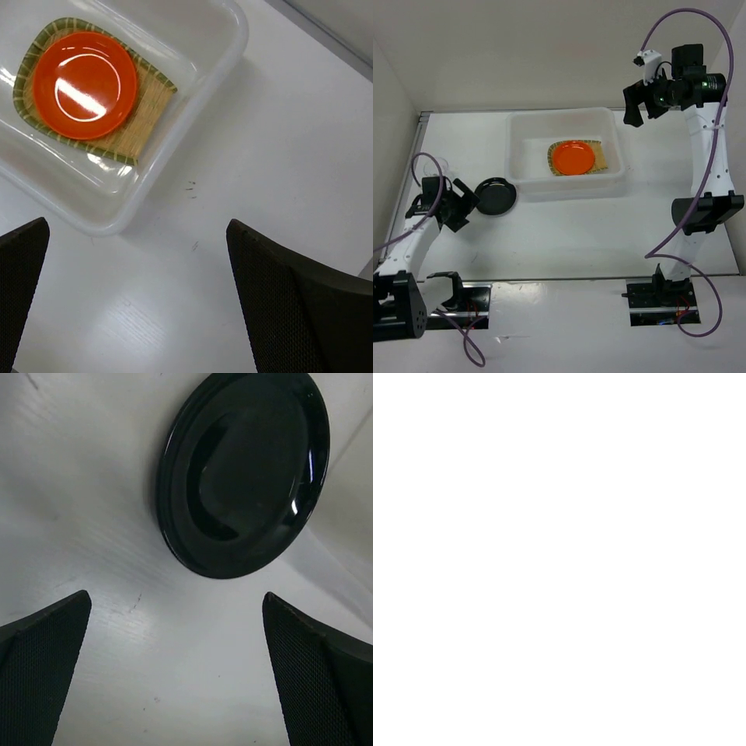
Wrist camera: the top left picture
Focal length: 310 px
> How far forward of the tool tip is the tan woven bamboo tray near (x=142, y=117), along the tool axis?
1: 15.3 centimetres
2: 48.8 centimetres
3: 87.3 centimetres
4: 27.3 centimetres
4
